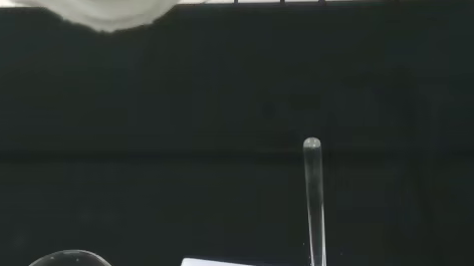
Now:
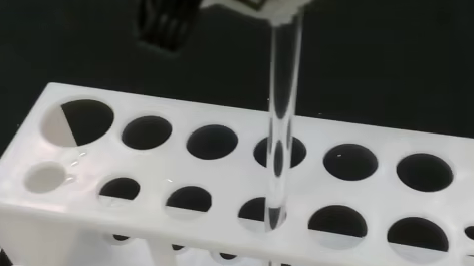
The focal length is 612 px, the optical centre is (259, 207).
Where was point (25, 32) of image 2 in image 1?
[121, 196]
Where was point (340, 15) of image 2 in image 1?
[348, 176]
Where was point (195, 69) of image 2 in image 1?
[249, 222]
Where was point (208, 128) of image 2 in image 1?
out of view
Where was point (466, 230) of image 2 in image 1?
out of view
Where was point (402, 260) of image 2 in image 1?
out of view
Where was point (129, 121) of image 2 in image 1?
out of view
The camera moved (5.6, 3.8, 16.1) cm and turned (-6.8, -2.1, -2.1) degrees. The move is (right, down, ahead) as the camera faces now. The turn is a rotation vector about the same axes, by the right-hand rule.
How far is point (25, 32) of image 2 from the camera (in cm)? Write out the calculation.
In image 1: (121, 196)
Lens distortion: small
With the camera's turn undone = (121, 196) rotated by (6.8, 2.1, 2.1) degrees = (145, 119)
Shift in x = 145 − 25 = 120 px
Pixels from centre = 145 − 259 = -114 px
Depth = (focal length × move right − pixels from centre × move ahead) ÷ shift = (612 × 5.6 − (-114) × 16.1) ÷ 120 = (3427.2 − (-1835.4)) ÷ 120 = 5262.6 ÷ 120 = 43.9 cm
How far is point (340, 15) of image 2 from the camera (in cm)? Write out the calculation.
In image 1: (348, 176)
Lens distortion: small
With the camera's turn undone = (348, 176) rotated by (6.8, 2.1, 2.1) degrees = (375, 106)
Shift in y = 106 − 15 = 91 px
Pixels from centre = 106 − 207 = -101 px
Depth = (focal length × move down − pixels from centre × move ahead) ÷ shift = (612 × 3.8 − (-101) × 16.1) ÷ 91 = (2325.6 − (-1626.1)) ÷ 91 = 3951.7 ÷ 91 = 43.4 cm
